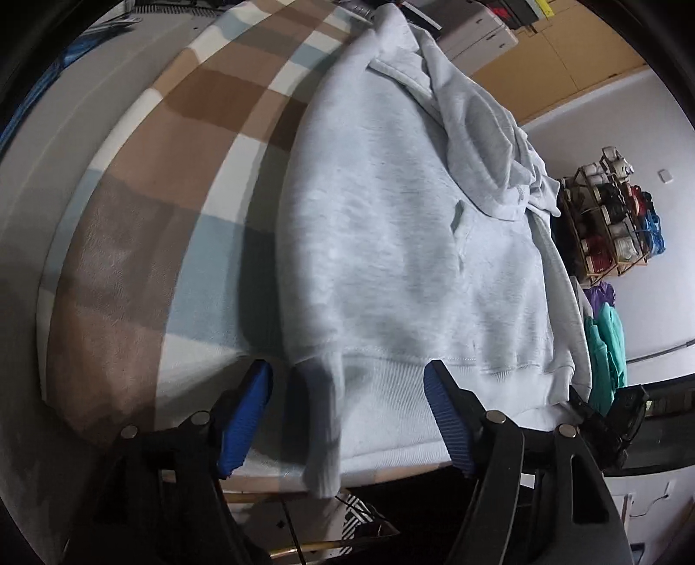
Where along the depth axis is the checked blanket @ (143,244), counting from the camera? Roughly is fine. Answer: 11 centimetres
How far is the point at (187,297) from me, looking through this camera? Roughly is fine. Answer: 12 centimetres
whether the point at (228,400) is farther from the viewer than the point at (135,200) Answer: No
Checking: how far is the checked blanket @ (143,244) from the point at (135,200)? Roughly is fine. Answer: 3 centimetres
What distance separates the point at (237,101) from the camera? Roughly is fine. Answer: 15 centimetres
